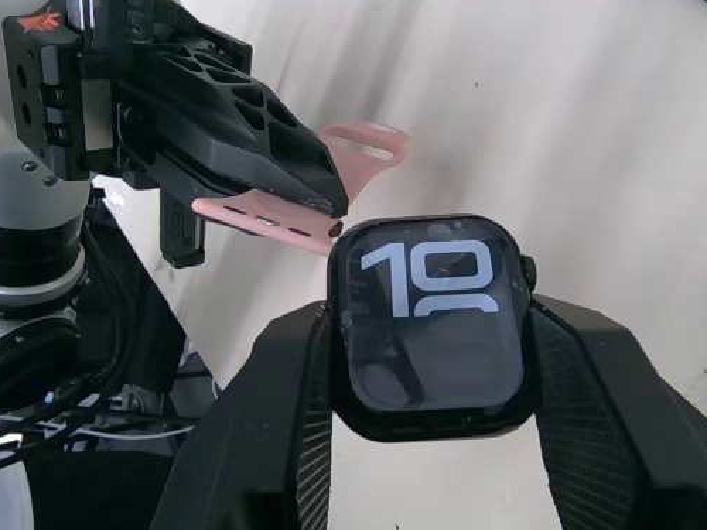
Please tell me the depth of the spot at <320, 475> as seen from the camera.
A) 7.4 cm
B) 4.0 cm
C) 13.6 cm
A

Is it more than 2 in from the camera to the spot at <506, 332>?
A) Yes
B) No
A

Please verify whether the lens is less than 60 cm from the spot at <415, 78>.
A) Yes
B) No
A

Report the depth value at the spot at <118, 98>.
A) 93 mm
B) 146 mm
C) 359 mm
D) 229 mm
B

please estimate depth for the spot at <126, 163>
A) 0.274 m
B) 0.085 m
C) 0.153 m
C

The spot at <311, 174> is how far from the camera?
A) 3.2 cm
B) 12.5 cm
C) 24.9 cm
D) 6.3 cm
B

